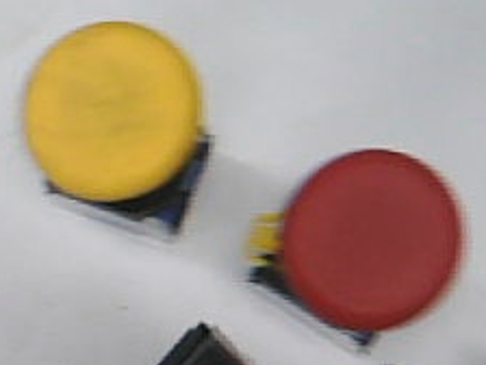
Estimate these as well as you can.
Prompt: Loading items starting from the right side of the image, is the red button at <372, 224> loaded before or after the yellow button at <111, 92>?
Response: before

Prompt: Which of the two gets the larger horizontal pixel coordinate, the yellow button at <111, 92> or the red button at <372, 224>?
Response: the red button

Prompt: Viewed upside down, would the yellow button at <111, 92> look lower in the photo than the red button at <372, 224>?
Response: yes

